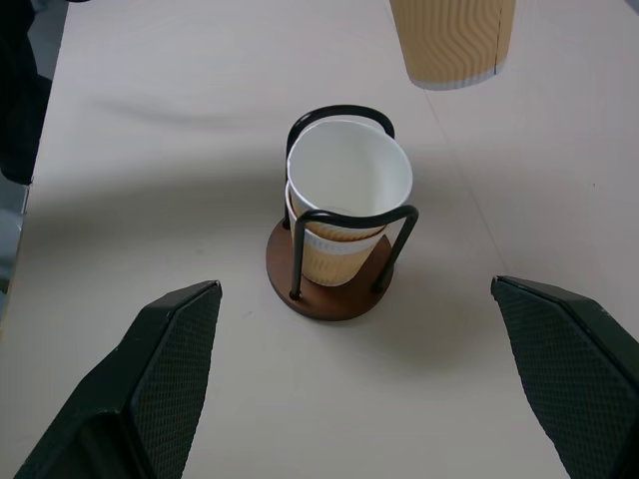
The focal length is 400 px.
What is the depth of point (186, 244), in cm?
31.0
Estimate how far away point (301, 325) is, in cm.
28.5
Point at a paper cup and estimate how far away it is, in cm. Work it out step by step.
Location: (346, 169)
Edge pixels: (287, 168), (410, 168)
Size in the image = 410 - 287 = 123 px
Real size ~ 7.1 cm
Distance from the camera = focal length * real size / size in the image = 400 * 7.1 / 123 = 23.1 cm
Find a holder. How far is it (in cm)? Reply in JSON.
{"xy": [346, 301], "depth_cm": 28.7}
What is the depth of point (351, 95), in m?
0.414
